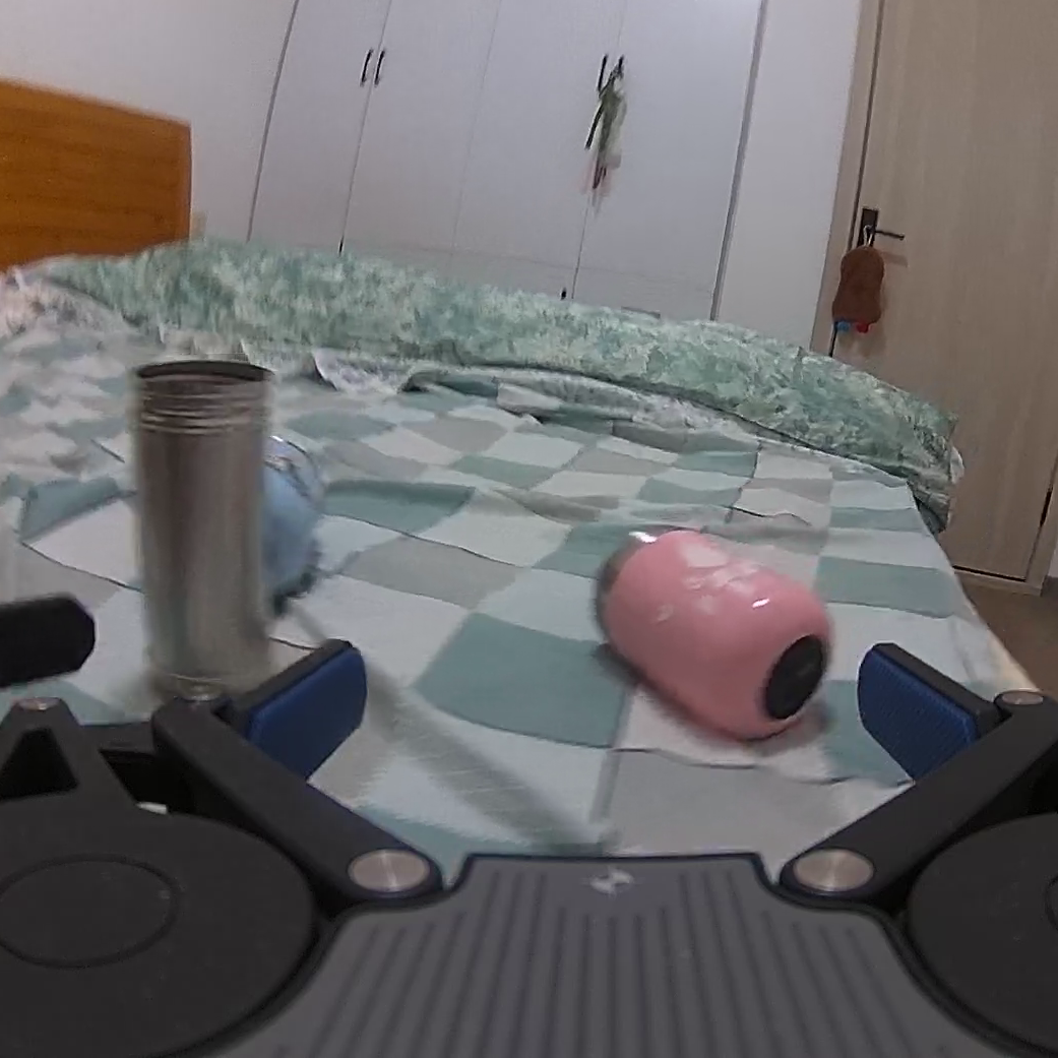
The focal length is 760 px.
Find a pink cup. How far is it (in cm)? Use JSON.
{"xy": [728, 637], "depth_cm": 31.6}
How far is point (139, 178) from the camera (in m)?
1.73
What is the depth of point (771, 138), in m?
1.99
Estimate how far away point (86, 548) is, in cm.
38.2
